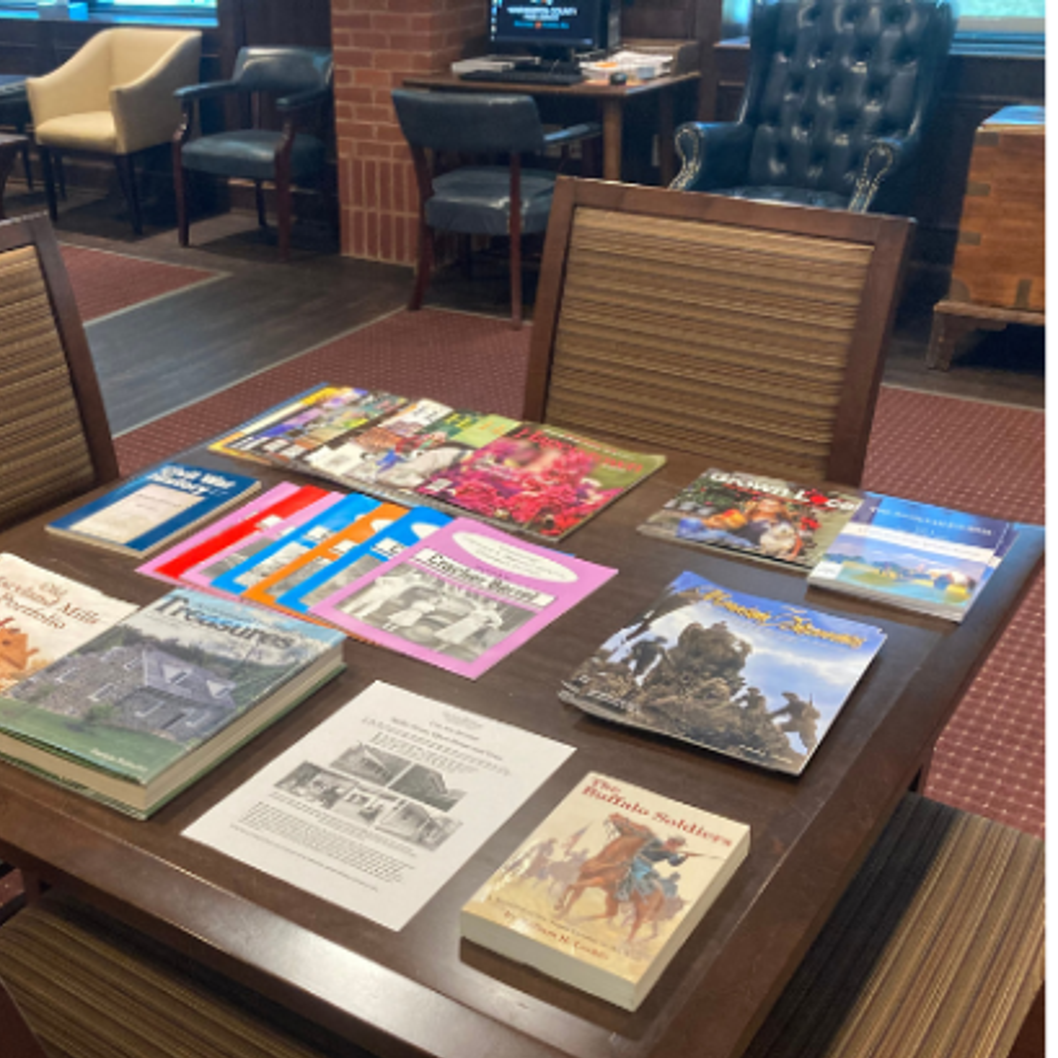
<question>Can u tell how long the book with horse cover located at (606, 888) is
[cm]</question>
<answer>23 centimetres</answer>
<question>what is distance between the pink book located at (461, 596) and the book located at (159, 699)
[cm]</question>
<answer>36 centimetres</answer>
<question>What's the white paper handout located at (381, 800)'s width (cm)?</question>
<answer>19 centimetres</answer>
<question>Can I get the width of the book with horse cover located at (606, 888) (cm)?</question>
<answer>17 centimetres</answer>
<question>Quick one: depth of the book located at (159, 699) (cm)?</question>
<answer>178 centimetres</answer>
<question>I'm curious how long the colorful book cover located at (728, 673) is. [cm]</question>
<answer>26 centimetres</answer>
